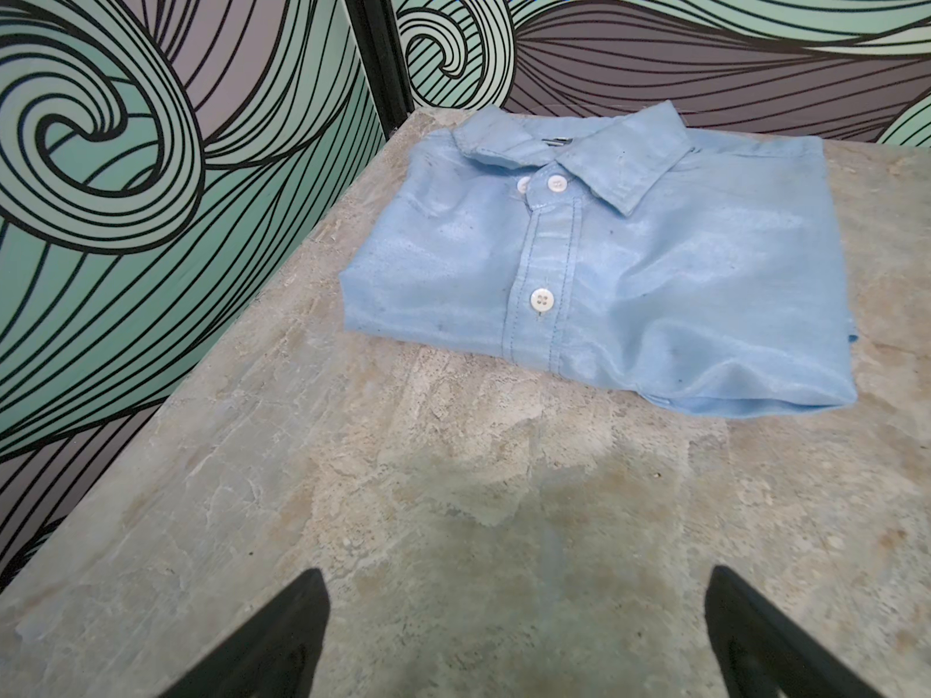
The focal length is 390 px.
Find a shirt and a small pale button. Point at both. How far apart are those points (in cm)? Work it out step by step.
Shirt: at (622, 253), depth ≈ 20.6 cm
Small pale button: at (541, 296), depth ≈ 19.7 cm
Gap in the image plane ≈ 4.9 cm
Depth gap = 20.6 − 19.7 = 0.9 cm
Total distance = √(gap in the image plane² + depth gap²) = √(4.9² + 0.9²) = 5.0 cm
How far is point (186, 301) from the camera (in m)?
0.263
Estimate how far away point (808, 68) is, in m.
0.314
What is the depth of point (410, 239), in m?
0.223
